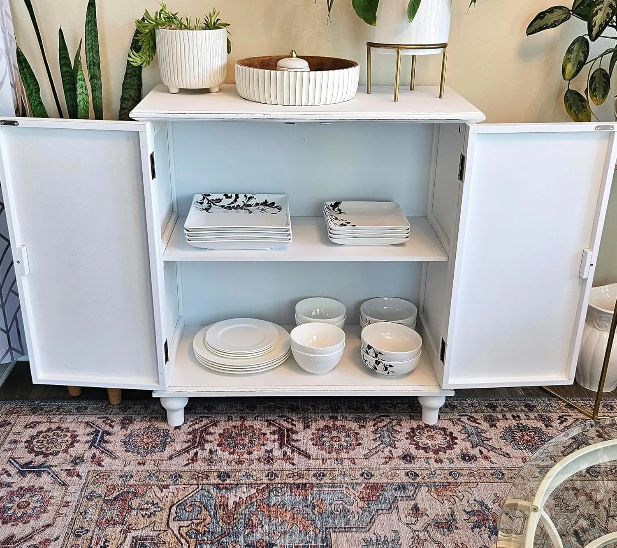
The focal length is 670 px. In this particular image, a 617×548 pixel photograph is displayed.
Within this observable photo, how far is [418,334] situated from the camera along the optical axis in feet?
7.04

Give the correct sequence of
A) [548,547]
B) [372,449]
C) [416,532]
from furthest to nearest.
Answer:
[372,449] > [416,532] > [548,547]

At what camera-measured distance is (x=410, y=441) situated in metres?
2.01

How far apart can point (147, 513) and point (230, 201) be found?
954 millimetres

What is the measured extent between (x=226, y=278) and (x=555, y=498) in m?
1.38

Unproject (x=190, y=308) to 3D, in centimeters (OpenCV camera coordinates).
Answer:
(-41, 12, 231)

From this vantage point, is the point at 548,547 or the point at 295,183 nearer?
the point at 548,547

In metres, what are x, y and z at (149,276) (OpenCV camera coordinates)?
(-0.44, 0.01, 1.86)

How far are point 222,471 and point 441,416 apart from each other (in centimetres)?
72

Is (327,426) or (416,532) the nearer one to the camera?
(416,532)

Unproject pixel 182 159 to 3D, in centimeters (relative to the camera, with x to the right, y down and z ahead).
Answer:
(-40, -36, 213)

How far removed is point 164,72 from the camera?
1.87m

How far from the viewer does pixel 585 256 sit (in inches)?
73.7

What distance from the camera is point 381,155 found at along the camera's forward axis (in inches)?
84.6

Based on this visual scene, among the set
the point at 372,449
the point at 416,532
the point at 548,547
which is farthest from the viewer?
the point at 372,449

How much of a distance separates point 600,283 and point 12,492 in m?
2.01

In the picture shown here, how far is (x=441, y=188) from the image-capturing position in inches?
81.2

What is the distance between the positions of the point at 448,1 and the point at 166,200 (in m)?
0.99

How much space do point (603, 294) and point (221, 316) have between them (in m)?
1.33

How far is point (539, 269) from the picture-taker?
1.89 meters

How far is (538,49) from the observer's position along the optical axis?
2055 mm

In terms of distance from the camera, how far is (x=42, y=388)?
7.31 feet

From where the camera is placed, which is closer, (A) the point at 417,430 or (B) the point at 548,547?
(B) the point at 548,547
